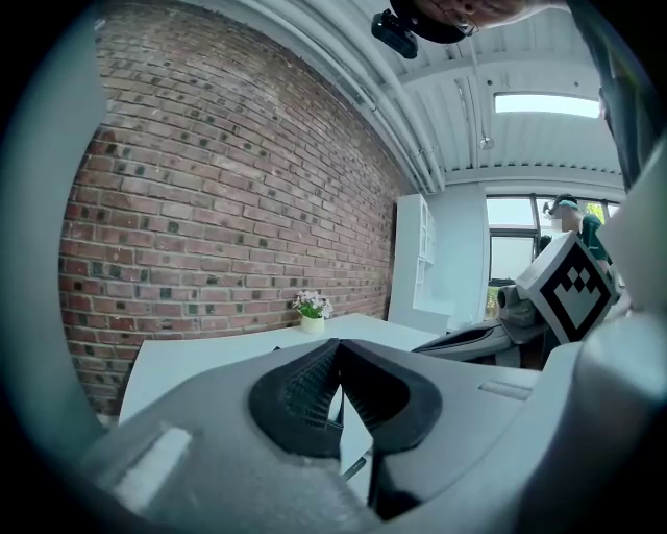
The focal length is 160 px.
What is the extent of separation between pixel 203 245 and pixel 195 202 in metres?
0.160

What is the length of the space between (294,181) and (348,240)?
20.69 inches

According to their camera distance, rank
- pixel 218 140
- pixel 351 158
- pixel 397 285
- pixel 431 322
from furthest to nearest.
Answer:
pixel 397 285 → pixel 431 322 → pixel 351 158 → pixel 218 140

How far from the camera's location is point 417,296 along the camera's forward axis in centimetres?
145.3

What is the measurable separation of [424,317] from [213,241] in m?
1.599

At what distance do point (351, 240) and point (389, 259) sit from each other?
66.3 centimetres

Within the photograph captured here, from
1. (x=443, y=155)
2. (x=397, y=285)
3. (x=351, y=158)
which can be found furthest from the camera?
(x=443, y=155)

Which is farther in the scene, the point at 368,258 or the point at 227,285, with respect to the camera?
the point at 368,258

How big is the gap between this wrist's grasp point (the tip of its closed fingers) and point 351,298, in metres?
1.070

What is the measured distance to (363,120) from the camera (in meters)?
1.158

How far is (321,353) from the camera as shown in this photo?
3.42 inches

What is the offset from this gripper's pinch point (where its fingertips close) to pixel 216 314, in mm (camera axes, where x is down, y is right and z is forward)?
(143, -474, 407)

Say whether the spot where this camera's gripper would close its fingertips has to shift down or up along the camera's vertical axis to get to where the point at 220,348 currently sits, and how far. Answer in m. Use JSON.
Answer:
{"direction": "down", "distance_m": 0.241}

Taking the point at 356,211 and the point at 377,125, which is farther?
the point at 377,125

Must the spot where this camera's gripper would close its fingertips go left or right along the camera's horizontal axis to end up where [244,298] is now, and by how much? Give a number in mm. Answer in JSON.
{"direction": "left", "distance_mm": 390}

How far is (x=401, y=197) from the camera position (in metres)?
1.522

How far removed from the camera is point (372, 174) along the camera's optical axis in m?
1.281

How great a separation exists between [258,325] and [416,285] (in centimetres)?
133.9

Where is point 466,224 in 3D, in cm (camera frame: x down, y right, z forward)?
(-62.5, 205.8, 201.0)

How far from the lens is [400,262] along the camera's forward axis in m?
1.482

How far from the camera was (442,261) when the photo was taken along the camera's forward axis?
220.1 centimetres

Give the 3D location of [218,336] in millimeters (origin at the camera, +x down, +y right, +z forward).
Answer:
(291, -471, 518)

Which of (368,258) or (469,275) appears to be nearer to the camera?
(368,258)

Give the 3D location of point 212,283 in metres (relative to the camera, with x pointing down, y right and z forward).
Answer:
(0.071, -0.465, 0.505)

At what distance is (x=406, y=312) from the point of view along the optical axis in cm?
139.4

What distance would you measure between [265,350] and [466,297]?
8.675ft

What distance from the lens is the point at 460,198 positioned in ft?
6.798
